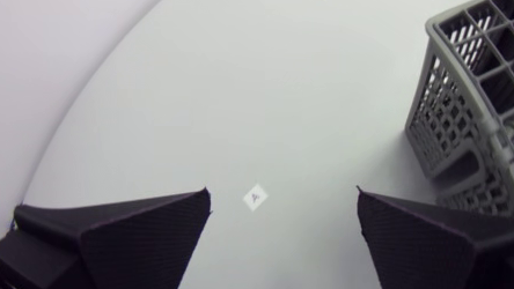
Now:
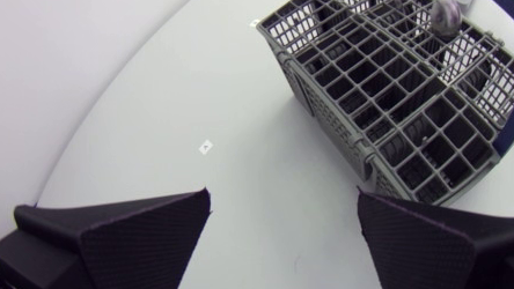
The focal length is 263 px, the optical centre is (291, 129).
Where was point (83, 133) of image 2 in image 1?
[70, 127]
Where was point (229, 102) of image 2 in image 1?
[293, 123]
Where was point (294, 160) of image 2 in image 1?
hidden
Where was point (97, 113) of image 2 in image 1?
[87, 102]
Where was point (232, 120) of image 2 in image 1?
[300, 158]
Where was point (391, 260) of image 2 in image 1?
on the gripper
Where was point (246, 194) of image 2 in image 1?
[326, 286]
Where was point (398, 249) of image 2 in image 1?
on the gripper
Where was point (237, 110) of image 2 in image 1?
[309, 141]
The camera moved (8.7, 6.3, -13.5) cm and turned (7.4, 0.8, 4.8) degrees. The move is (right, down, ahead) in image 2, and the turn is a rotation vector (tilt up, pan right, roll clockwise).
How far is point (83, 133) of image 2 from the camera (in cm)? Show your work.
Match in image 1: (70, 127)
Lens distortion: too large to triangulate
Depth ≈ 46.0 cm
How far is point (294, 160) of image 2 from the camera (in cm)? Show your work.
Match in image 1: hidden, so can't triangulate
Depth ≈ 29.4 cm
